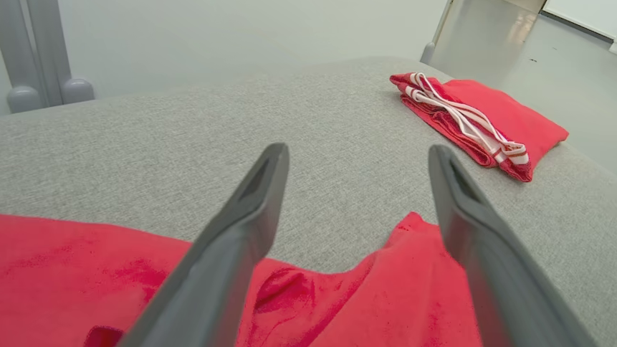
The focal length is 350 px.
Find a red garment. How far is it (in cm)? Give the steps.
Location: (517, 130)
Edge pixels: (398, 74), (541, 157)
Size in pixels = √((541 - 398)² + (157 - 74)²) = 165 px
Real size ≈ 19.1 cm
Depth = focal length · real size / size in pixels = 350 · 19.1 / 165 = 40.5 cm
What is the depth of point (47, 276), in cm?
15.3
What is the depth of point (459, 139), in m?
0.380
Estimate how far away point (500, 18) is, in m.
2.830
